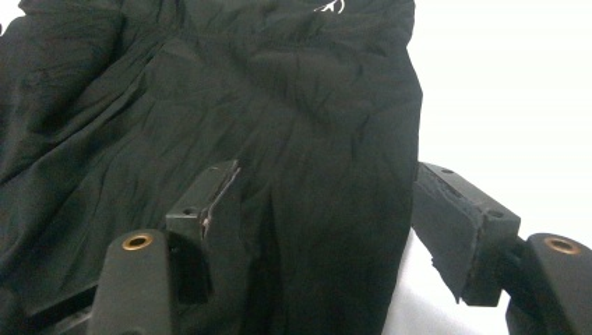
(1) In terms of distance to the camera, which is greater: pixel 154,240 or the cloth at 279,140?
Solution: the cloth at 279,140
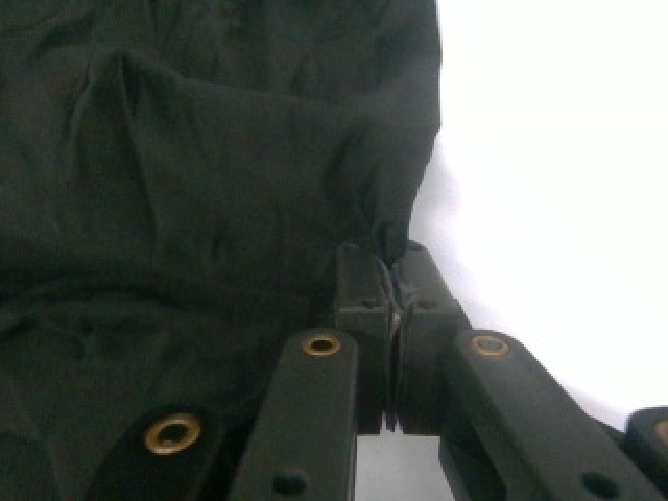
(2) In terms of distance to the camera, which is greater: pixel 395,324 or the garment at 151,188?
Solution: the garment at 151,188
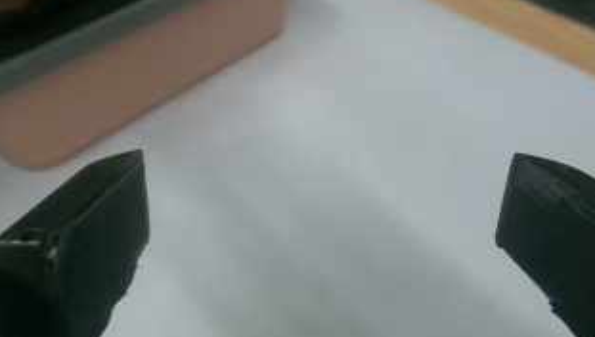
(3) In terms of distance to the camera, which is greater: pixel 22,12 or pixel 347,251?
Solution: pixel 22,12
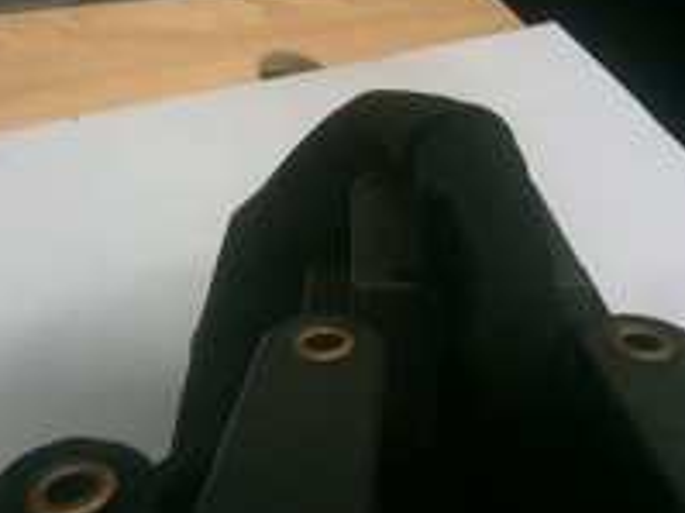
(4) In terms of distance to the camera, which is greater: pixel 18,111 or pixel 404,180?
Solution: pixel 18,111
